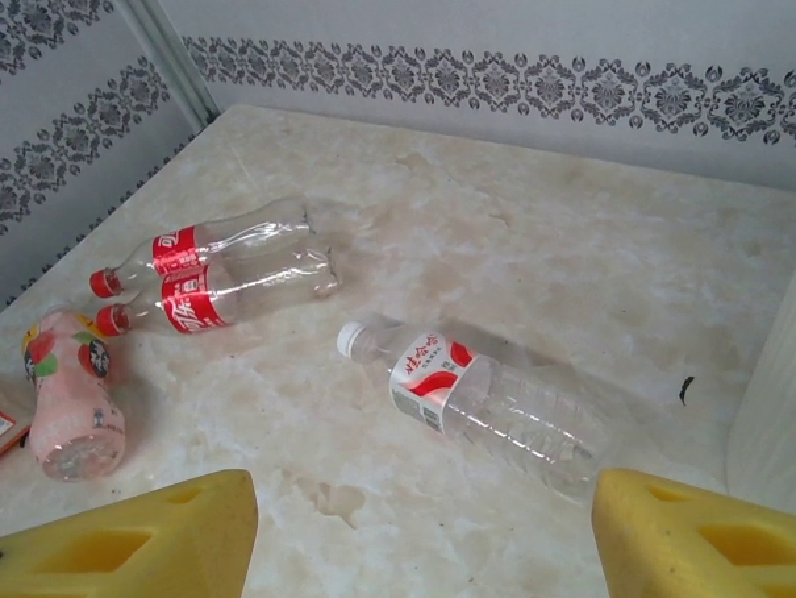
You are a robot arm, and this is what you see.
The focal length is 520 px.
What's the approach-axis offset to the bottle at (480, 406) from the fingertips?
(A) 8.4 inches
(B) 18.3 inches
(C) 3.9 inches
A
Find the left/right offset of the bottle at (480, 406) relative to the tips of the gripper.
(A) left: 1.6 inches
(B) right: 1.6 inches
B
